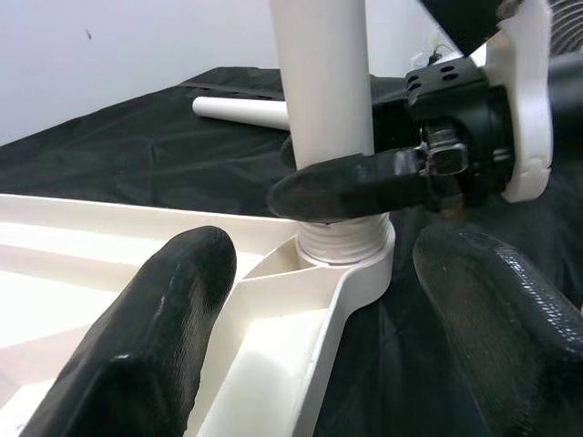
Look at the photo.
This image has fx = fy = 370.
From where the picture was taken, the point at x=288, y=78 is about 15 centimeters away.
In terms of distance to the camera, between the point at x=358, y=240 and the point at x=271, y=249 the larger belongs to the point at x=271, y=249.
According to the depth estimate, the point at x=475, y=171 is 14 centimeters from the camera.
